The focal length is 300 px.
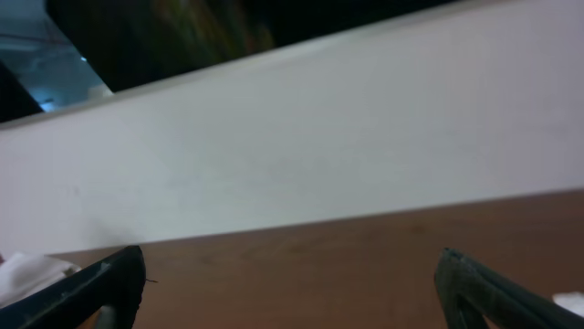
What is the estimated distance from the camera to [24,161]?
75.7 cm

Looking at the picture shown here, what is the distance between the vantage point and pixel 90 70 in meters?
0.72

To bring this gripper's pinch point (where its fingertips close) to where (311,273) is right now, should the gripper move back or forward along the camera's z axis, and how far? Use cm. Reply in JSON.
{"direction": "forward", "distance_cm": 38.9}

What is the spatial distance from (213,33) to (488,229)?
0.64m

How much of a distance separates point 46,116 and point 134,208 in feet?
1.04

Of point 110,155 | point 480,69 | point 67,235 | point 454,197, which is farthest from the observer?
point 67,235

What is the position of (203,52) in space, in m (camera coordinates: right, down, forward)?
(-0.186, -0.240, 0.641)

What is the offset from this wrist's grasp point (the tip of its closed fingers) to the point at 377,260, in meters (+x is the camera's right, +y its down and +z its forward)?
(0.142, 0.123, 0.382)

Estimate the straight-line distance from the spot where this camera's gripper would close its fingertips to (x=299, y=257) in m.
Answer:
0.46

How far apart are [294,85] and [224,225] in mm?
364

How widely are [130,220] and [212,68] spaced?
0.45m

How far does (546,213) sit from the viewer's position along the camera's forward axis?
19.41 inches

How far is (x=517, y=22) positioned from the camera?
48.4cm

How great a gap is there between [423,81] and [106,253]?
0.83 metres

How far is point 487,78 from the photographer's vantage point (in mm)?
514

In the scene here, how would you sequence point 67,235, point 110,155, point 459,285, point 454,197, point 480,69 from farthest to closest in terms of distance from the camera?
point 67,235
point 110,155
point 454,197
point 480,69
point 459,285

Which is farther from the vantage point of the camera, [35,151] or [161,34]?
[35,151]

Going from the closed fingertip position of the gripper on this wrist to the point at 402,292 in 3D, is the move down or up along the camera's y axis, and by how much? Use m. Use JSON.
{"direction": "down", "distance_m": 0.141}

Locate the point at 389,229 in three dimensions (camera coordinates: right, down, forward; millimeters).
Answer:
(188, 125, 558)

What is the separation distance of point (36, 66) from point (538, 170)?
1146mm

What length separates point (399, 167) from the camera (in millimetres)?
588

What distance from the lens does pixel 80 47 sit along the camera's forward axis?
2.277 ft

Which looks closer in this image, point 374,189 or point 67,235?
point 374,189

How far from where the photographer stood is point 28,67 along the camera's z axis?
743 millimetres

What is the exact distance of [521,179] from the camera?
21.71 inches

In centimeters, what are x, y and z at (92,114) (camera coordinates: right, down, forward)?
(-45.8, -11.3, 68.3)

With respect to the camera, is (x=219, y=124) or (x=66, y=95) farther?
(x=66, y=95)
